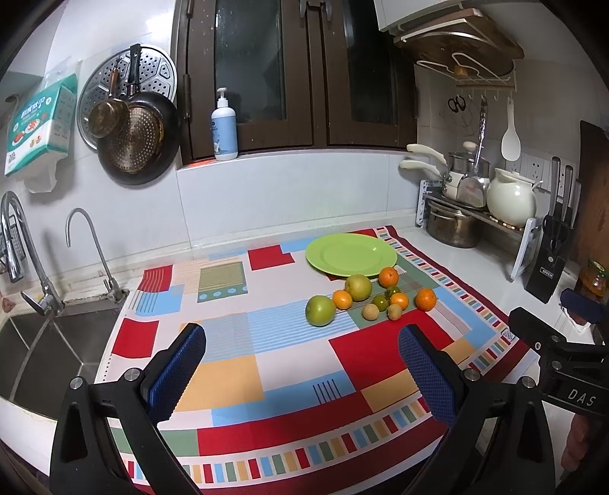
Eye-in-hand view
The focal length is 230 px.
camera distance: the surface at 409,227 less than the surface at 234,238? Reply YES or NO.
NO
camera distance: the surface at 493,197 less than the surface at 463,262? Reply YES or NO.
YES
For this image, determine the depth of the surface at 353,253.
0.581 meters
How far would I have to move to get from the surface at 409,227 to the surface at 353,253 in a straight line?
0.303 meters
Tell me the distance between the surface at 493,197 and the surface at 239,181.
0.650 meters
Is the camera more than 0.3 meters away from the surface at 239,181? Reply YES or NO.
YES
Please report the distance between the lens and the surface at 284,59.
0.471 meters
